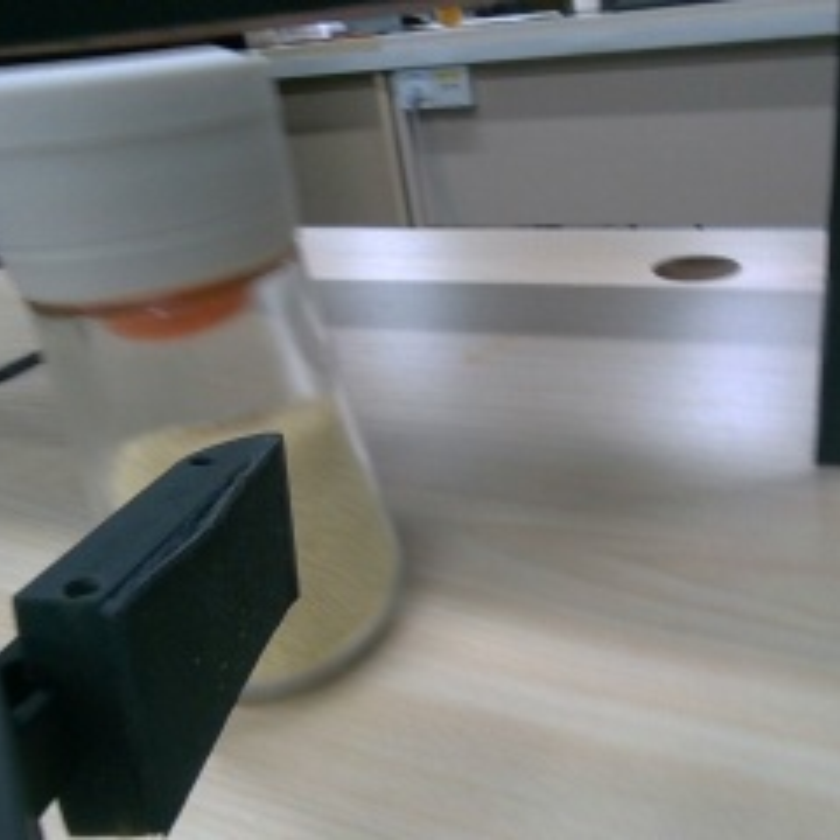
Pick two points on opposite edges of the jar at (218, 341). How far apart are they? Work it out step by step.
Physical span ~ 4.9 cm
Edge pixels: (63, 409), (314, 301)
Apparent span = sqrt((314 - 63)**2 + (409 - 301)**2) = 273 px
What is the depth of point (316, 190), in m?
1.560
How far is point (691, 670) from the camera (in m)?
0.160
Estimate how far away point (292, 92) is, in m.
1.483
